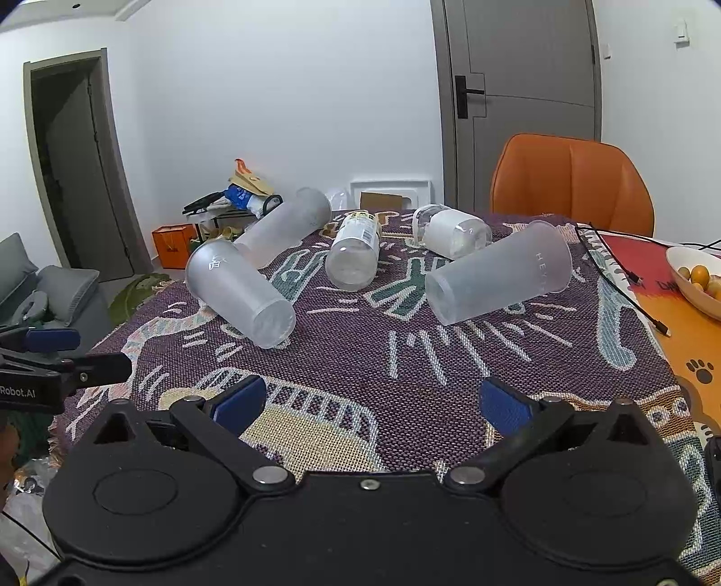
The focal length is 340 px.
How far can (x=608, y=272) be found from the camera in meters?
0.367

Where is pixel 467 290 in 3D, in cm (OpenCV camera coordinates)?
(9.1, -0.7, 30.4)

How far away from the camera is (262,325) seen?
311 mm

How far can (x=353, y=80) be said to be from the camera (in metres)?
1.535

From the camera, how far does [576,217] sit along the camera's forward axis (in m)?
0.756

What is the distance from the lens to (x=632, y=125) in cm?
94.4

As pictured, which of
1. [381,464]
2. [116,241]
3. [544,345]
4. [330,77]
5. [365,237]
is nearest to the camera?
[381,464]

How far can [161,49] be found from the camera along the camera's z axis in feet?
5.074

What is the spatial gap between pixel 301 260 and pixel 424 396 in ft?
1.016

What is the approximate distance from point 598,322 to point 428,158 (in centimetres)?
158.0

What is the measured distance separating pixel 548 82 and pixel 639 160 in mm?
637

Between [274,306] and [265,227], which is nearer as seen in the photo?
[274,306]

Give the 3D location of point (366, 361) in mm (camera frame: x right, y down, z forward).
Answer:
(-3, 56, 298)

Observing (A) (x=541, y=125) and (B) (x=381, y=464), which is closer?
(B) (x=381, y=464)

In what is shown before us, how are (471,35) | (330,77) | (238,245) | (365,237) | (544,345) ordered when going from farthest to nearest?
1. (330,77)
2. (471,35)
3. (238,245)
4. (365,237)
5. (544,345)

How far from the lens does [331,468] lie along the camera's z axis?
0.679 ft

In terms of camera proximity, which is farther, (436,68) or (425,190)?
(425,190)

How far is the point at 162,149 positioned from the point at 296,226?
7.487 ft

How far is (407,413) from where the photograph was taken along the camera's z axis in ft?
0.796

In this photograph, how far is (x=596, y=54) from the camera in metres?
1.054

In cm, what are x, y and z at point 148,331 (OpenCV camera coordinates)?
(-28.9, 4.2, 36.9)

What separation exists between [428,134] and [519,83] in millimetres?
574

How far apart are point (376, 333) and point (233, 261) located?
6.99 inches
